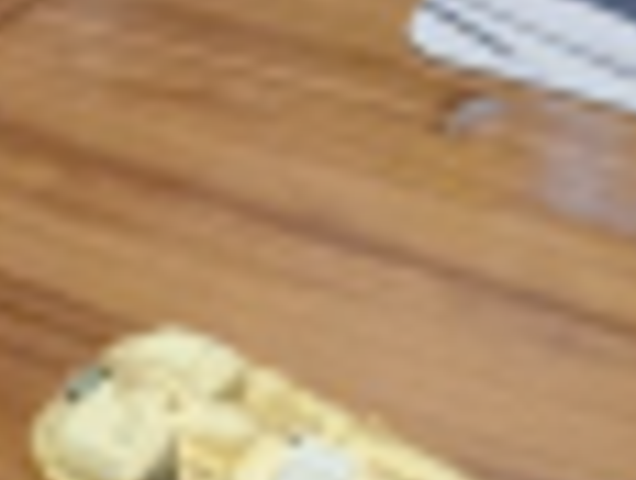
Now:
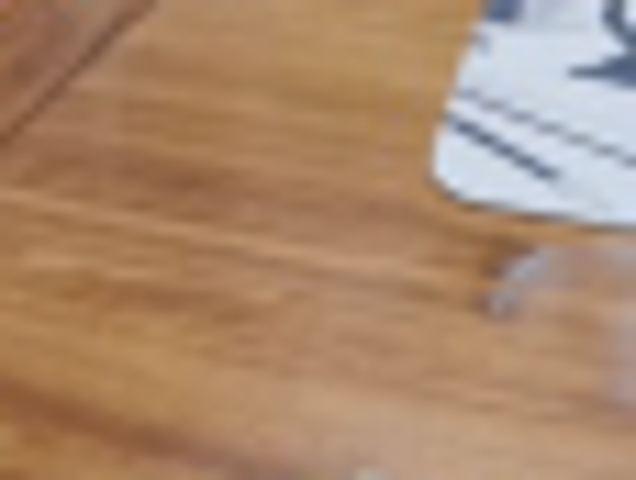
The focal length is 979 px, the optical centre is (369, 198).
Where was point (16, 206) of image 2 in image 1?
[65, 28]
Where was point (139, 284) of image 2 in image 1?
[167, 86]
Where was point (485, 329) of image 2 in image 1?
[439, 142]
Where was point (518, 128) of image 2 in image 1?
[479, 14]
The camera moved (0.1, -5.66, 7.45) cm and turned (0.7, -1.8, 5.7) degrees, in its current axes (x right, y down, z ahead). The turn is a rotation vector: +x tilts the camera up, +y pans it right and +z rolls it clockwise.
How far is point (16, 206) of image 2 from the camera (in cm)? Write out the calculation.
Same point in image 1: (65, 28)
Lens distortion: too large to triangulate
Estimated depth ≈ 31.9 cm
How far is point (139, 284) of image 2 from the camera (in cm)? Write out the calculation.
Same point in image 1: (167, 86)
Lens distortion: small
Without the rotation = (167, 86) rotated by (-0.7, 1.8, -5.7) degrees = (190, 118)
Shift in y = 118 - 284 = -166 px
Pixels from centre = 118 - 198 = -80 px
Depth = (focal length * move down - pixels from centre * move ahead) / shift = (979 * (-5.66) - (-80) * 7.45) / (-166) = (-5541.14 - (-596)) / (-166) = -4945.14 / (-166) = 29.8 cm
